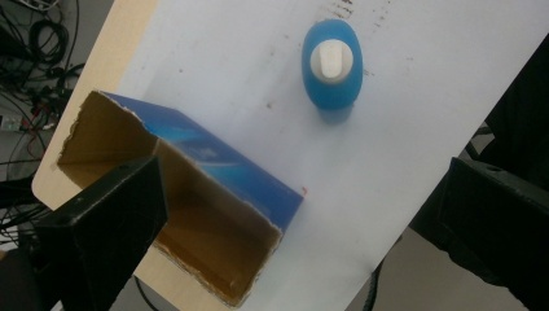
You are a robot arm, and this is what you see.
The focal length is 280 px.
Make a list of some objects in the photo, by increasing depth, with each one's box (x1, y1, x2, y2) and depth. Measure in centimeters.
blue pump bottle: [302, 19, 363, 123], 20.9 cm
blue cardboard box: [57, 91, 303, 307], 43.3 cm

